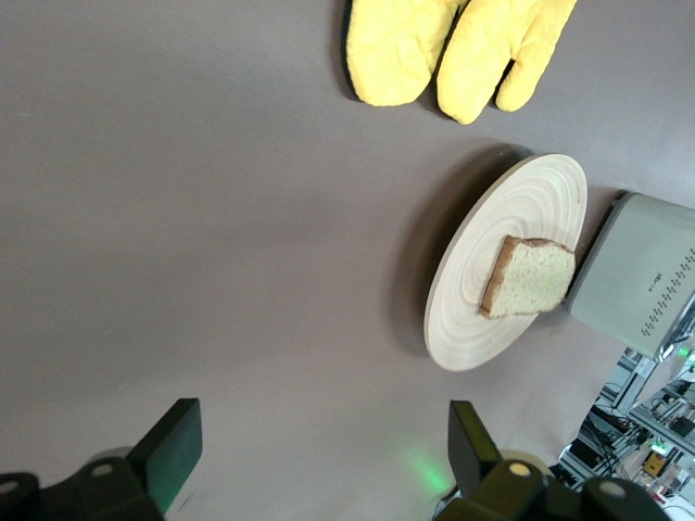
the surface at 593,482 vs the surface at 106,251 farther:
The surface at 106,251.
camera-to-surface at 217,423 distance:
16 inches.
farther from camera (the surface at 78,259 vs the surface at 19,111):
The surface at 78,259.
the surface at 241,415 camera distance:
16 inches.
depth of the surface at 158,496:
5 inches.
